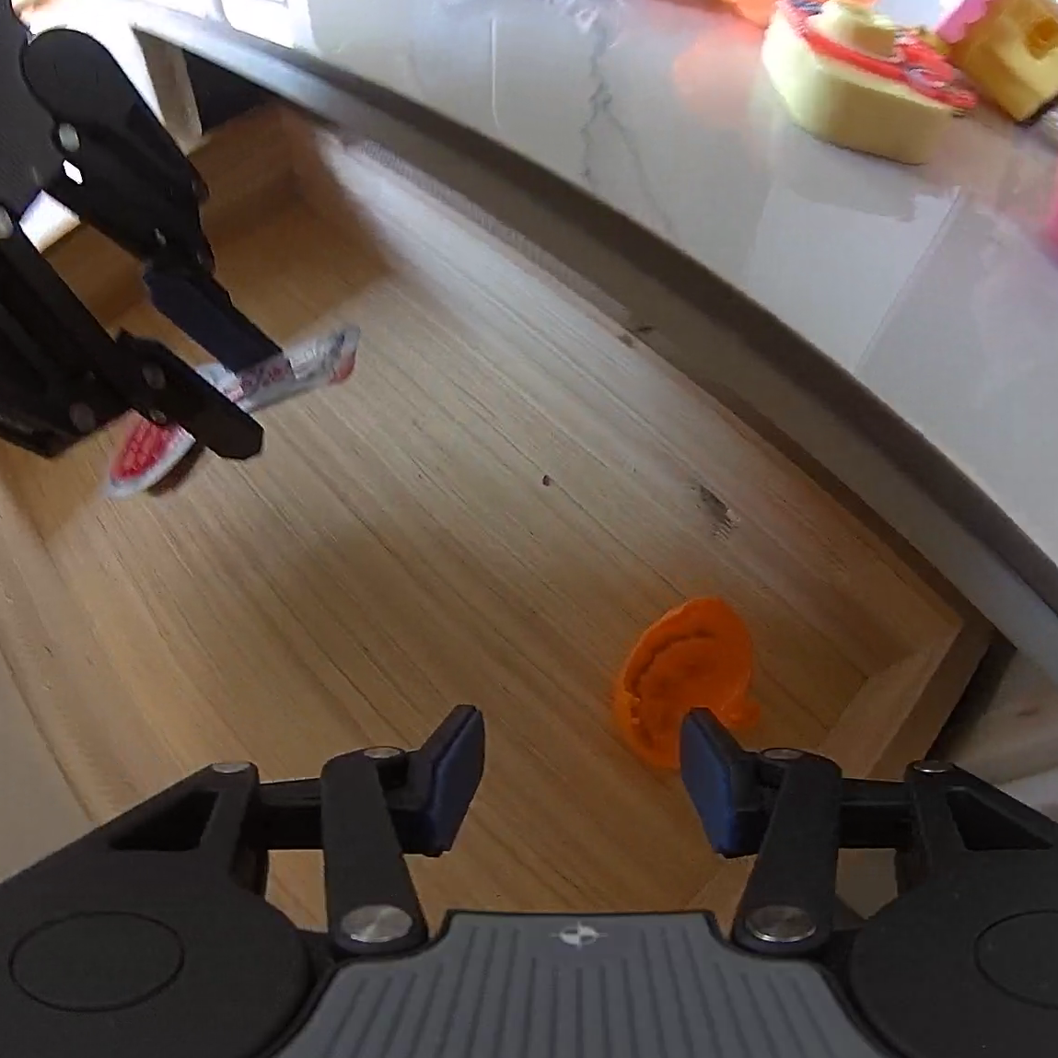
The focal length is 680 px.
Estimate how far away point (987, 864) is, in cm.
5.9
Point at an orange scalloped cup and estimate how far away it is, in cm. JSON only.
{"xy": [695, 658], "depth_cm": 25.6}
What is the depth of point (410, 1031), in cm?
4.3
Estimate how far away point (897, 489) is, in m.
0.105
